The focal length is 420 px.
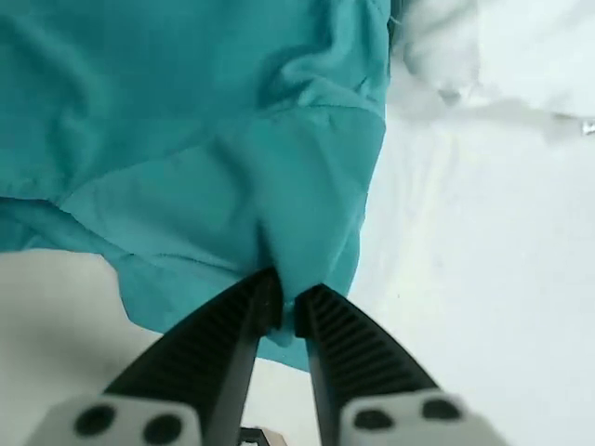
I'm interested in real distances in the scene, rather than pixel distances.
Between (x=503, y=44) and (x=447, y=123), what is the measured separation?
0.044 metres

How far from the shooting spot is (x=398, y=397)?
0.078m

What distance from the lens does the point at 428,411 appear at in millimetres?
74

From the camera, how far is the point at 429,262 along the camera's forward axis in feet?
0.741

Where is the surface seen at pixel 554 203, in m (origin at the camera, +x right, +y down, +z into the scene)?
(0.127, -0.010, 0.216)

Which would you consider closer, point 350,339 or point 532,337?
point 350,339

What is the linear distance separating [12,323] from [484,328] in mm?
268

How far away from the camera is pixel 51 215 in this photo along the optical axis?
204 millimetres

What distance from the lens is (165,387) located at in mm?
83

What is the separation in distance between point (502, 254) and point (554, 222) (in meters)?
0.030

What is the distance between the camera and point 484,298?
232 millimetres

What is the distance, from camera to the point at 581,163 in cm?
21.0

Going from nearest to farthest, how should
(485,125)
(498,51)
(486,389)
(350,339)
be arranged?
(350,339) → (498,51) → (485,125) → (486,389)

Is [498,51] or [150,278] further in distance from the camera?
[150,278]

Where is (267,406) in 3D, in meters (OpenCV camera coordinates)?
(-0.024, 0.112, 0.257)

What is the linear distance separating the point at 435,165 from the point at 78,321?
0.698 ft

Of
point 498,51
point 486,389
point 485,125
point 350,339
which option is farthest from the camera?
point 486,389

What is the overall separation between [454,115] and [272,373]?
6.87 inches

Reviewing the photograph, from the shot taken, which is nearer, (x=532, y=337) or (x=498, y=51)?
(x=498, y=51)

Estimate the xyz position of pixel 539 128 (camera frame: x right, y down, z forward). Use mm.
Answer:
(113, -46, 205)

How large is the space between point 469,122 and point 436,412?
0.164 meters

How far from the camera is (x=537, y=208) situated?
8.54 inches

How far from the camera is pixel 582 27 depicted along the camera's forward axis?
0.556ft
